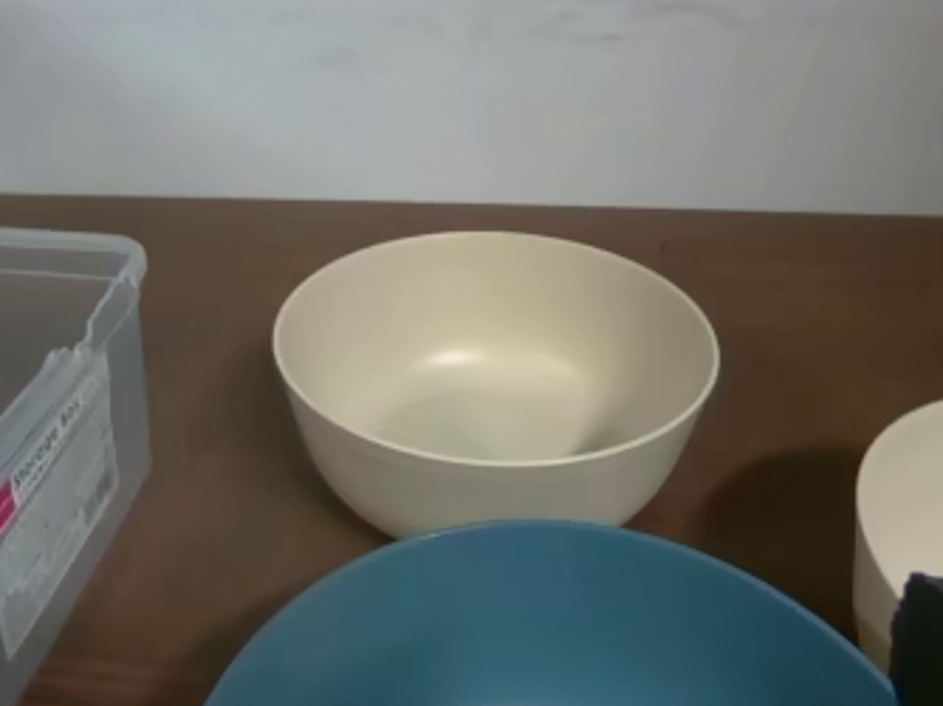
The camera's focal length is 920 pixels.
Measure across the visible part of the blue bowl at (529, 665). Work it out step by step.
Real span ~ 15.2 cm
Edge pixels: (232, 666), (868, 666)
Span in the image = 868 - 232 = 636 px
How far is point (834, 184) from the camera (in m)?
0.616
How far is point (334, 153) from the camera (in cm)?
62.5
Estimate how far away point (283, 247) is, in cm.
57.5
